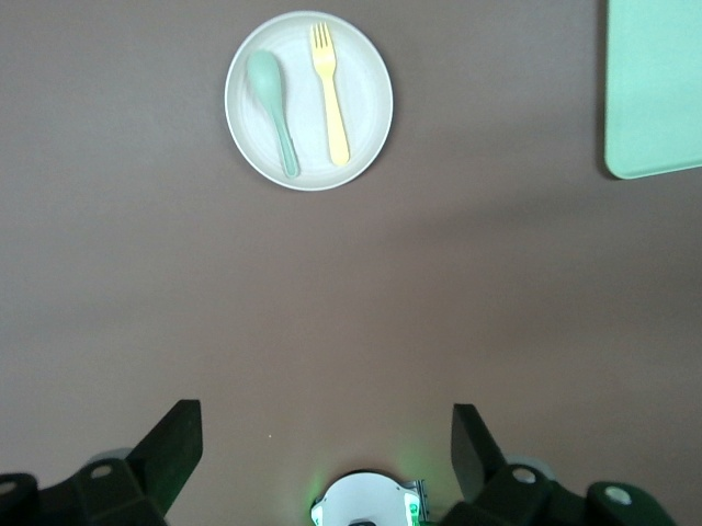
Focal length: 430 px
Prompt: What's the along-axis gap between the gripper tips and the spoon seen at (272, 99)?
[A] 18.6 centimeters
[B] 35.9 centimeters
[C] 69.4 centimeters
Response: [B] 35.9 centimeters

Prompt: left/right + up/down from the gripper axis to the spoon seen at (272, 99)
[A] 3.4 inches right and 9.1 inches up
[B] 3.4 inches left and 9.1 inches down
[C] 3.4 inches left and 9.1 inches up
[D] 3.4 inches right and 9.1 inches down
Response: [C] 3.4 inches left and 9.1 inches up

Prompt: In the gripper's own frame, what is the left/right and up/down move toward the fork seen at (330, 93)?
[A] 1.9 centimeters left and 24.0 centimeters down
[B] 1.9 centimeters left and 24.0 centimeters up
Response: [B] 1.9 centimeters left and 24.0 centimeters up

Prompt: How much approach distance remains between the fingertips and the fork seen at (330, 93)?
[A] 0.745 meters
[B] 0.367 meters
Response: [B] 0.367 meters

